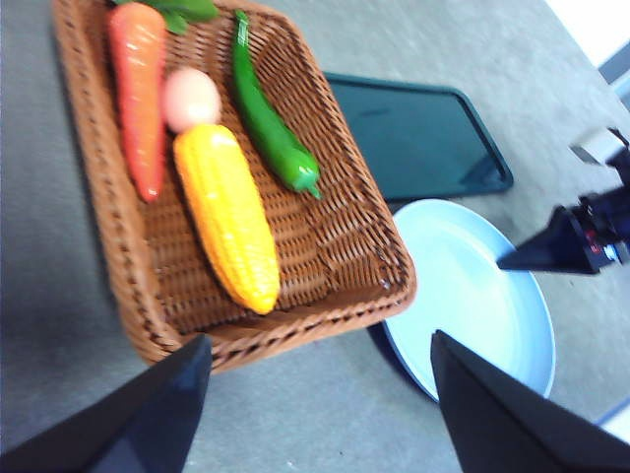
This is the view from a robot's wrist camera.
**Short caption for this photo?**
Toy vegetables in a wicker basket

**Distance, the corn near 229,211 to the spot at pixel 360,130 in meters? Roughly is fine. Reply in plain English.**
The 3D distance between the corn near 229,211 and the spot at pixel 360,130 comes to 0.24 m.

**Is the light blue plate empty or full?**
Empty

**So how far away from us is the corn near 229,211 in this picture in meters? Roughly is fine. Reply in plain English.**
The corn near 229,211 sits 0.29 m from the camera.

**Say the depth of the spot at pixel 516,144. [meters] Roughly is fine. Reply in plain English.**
The z-distance from the camera to the spot at pixel 516,144 is 0.63 m.

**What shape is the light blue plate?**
Round

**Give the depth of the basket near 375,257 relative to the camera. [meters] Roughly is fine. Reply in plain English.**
From where the picture was taken, the basket near 375,257 is about 0.34 m away.

